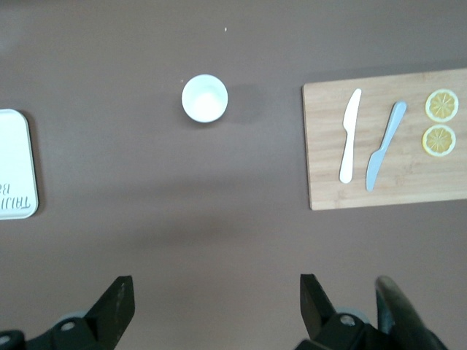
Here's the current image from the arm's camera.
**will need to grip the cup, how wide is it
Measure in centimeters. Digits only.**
7.6

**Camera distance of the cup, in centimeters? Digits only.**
49.0

